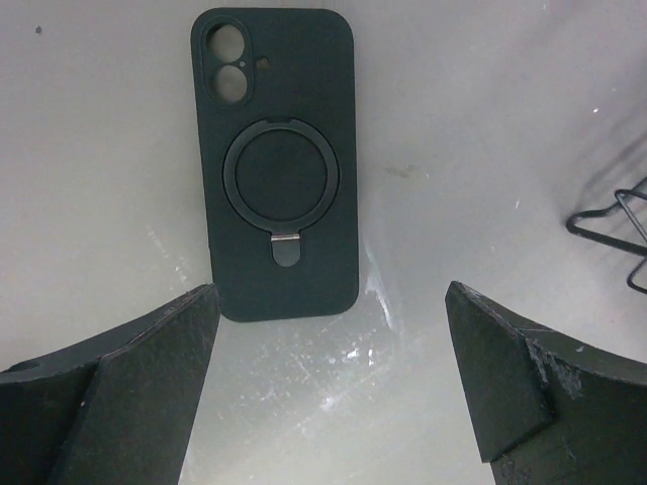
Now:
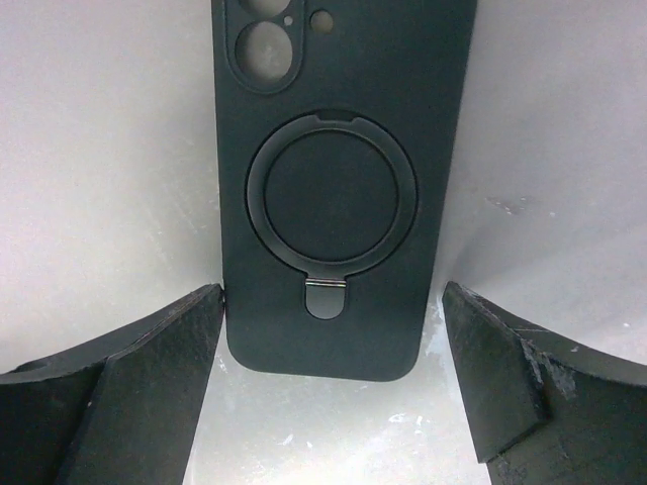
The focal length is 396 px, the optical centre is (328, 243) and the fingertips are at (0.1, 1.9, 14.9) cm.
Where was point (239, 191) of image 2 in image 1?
[218, 179]
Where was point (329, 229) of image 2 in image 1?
[282, 198]
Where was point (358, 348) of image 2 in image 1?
[314, 288]
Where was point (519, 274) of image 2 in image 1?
[416, 220]
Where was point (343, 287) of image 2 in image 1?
[298, 239]
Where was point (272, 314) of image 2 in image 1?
[249, 269]
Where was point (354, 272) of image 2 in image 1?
[304, 226]
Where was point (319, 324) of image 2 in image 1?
[284, 272]
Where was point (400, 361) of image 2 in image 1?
[347, 294]
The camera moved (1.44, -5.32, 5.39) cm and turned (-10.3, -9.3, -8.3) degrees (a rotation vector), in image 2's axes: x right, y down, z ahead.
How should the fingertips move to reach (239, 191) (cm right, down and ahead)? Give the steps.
Match in image 1: (218, 179)
Lens distortion: small
Corrected for the turn = (218, 179) rotated by (10.3, 9.3, 8.3) degrees = (297, 95)
Parallax in y = 95 - 191 = -96 px
Pixels from centre = 95 - 243 = -148 px
Depth = (focal length * move down - pixels from centre * move ahead) / parallax = (396 * (-5.32) - (-148) * 5.39) / (-96) = (-2106.72 - (-797.72)) / (-96) = -1309 / (-96) = 13.6 cm
Right of the camera = (x - centre x) * depth / focal length = (239 - 328) * 13.6 / 396 = -3.1 cm
Down from the camera = (y - centre y) * depth / focal length = (191 - 243) * 13.6 / 396 = -1.8 cm
Offset = (right, down, depth) - fingertips = (-3.1, -1.8, 13.6) - (0.1, 1.9, 14.9) = (-3.2, -3.7, -1.3) cm
Is that point where the fingertips would close? no
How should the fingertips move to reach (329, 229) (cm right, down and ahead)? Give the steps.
Match in image 1: (282, 198)
Lens distortion: small
Corrected for the turn = (282, 198) rotated by (10.3, 9.3, 8.3) degrees = (358, 122)
Parallax in y = 122 - 229 = -107 px
Pixels from centre = 122 - 243 = -121 px
Depth = (focal length * move down - pixels from centre * move ahead) / parallax = (396 * (-5.32) - (-121) * 5.39) / (-107) = (-2106.72 - (-652.19)) / (-107) = -1454.53 / (-107) = 13.6 cm
Right of the camera = (x - centre x) * depth / focal length = (329 - 328) * 13.6 / 396 = 0.0 cm
Down from the camera = (y - centre y) * depth / focal length = (229 - 243) * 13.6 / 396 = -0.5 cm
Offset = (right, down, depth) - fingertips = (0.0, -0.5, 13.6) - (0.1, 1.9, 14.9) = (-0.1, -2.4, -1.3) cm
Is that point where the fingertips would close? no
